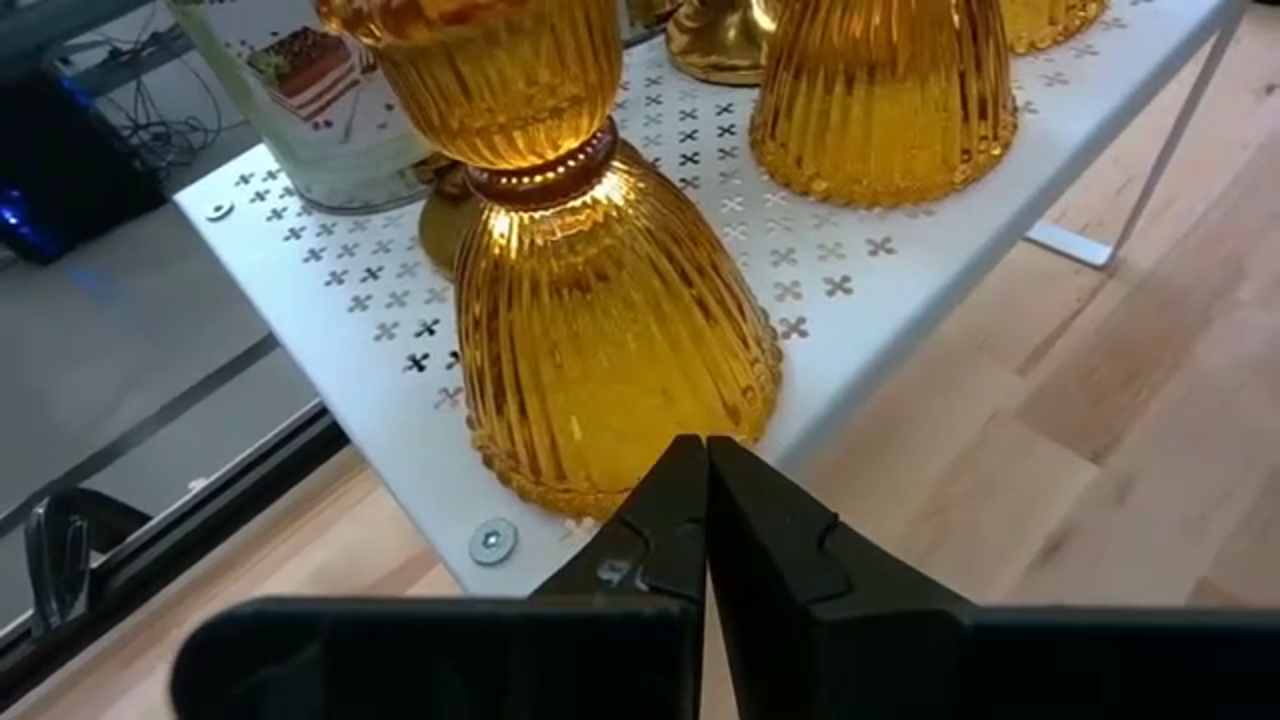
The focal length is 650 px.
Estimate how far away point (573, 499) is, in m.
0.123
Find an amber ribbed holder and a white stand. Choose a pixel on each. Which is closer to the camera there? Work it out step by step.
Amber ribbed holder: pixel (887, 111), depth ≈ 15.1 cm
White stand: pixel (1055, 239), depth ≈ 34.1 cm
Comparison: 15.1 < 34.1
Closer to the camera: amber ribbed holder
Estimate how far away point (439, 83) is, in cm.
8.4
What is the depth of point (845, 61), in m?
0.149
